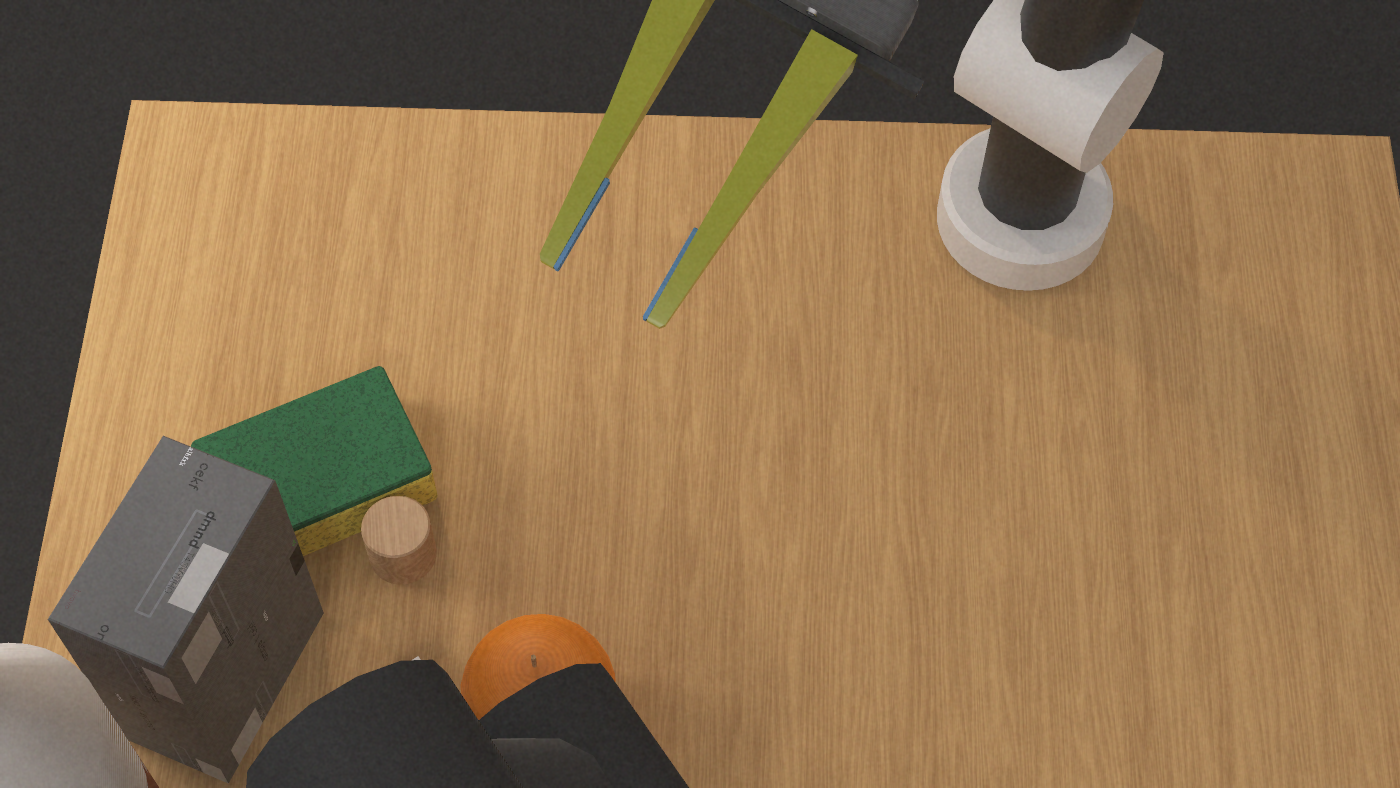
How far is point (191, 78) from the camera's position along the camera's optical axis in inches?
83.21

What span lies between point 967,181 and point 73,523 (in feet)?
1.739

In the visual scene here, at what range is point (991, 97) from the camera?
3.603 ft

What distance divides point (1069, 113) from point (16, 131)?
1331 millimetres

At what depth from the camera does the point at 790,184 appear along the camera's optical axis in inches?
48.99

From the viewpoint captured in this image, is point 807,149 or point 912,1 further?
point 807,149

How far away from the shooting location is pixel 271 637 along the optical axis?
1.043m

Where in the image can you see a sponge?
(332, 455)

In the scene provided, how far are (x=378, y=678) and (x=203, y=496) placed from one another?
0.246 metres

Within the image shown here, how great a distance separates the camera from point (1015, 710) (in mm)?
1084

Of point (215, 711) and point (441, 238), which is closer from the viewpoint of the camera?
point (215, 711)

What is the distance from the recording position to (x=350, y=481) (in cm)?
110.4

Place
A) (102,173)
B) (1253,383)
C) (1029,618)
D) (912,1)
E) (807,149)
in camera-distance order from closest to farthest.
(912,1) < (1029,618) < (1253,383) < (807,149) < (102,173)

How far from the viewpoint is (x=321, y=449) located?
43.81 inches

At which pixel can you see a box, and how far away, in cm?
(191,608), 94.0 cm

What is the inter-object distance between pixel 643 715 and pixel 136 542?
27.6 cm

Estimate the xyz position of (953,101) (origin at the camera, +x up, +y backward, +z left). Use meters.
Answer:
(0.293, -2.108, -0.254)

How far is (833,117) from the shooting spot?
82.55 inches

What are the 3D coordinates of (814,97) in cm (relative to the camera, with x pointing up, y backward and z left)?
(10.9, -77.5, -4.2)
